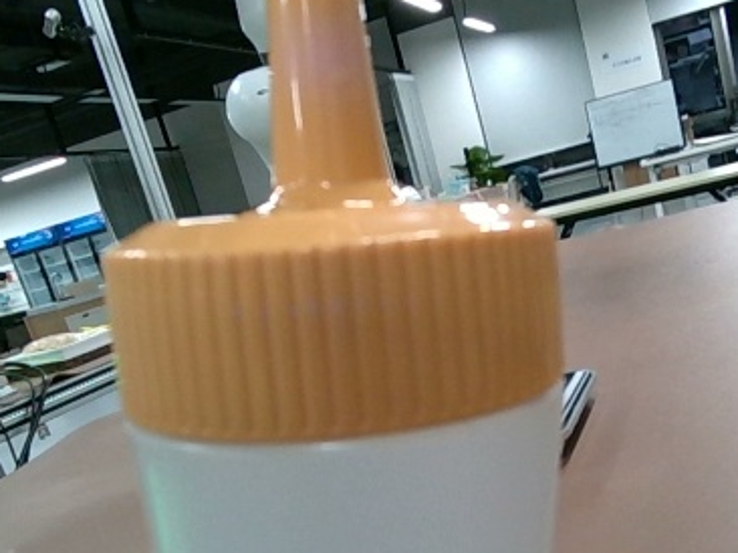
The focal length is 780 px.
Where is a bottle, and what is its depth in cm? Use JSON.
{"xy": [339, 356], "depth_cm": 7.7}
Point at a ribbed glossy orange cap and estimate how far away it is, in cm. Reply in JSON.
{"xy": [343, 311], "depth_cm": 7.6}
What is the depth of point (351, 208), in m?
0.082
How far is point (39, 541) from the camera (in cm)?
59.5
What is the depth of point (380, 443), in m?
0.079
